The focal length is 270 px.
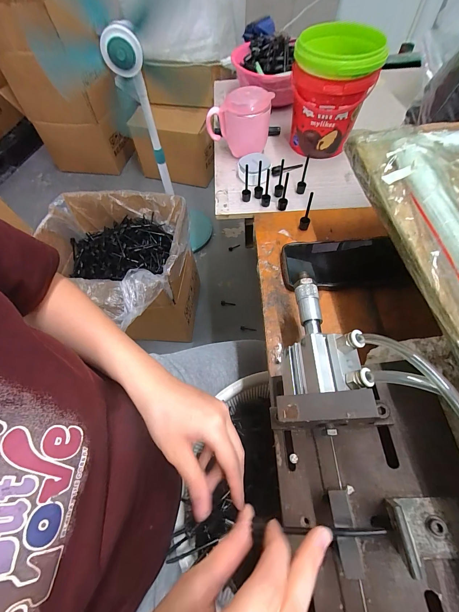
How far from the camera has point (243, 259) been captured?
132.7 centimetres

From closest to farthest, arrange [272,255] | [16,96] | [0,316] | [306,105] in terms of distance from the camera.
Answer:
[0,316]
[272,255]
[306,105]
[16,96]

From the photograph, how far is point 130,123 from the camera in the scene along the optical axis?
54.91 inches

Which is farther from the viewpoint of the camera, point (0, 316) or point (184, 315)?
point (184, 315)

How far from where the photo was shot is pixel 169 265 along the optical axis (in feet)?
2.40

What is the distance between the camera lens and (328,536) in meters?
0.17

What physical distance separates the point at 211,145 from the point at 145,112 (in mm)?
457

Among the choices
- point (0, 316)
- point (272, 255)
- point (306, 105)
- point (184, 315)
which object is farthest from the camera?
point (184, 315)

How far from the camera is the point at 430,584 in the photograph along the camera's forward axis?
190 mm

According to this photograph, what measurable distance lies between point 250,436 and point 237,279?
889 millimetres

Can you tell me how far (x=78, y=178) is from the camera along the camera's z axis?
1.81 meters

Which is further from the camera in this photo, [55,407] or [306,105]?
[306,105]

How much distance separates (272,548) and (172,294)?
705 mm

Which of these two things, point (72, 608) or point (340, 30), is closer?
point (72, 608)

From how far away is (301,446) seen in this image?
0.26 metres

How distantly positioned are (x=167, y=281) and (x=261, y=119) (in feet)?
1.44

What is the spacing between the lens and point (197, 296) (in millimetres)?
1157

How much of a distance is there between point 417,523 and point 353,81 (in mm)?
536

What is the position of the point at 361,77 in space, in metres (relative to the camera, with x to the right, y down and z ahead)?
(0.194, -0.336, 0.400)

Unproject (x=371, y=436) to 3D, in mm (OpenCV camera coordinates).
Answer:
(125, 116, 240)

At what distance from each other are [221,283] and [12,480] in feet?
3.73

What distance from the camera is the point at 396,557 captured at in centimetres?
20.2

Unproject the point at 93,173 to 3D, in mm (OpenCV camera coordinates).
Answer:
(-878, -859, 1756)
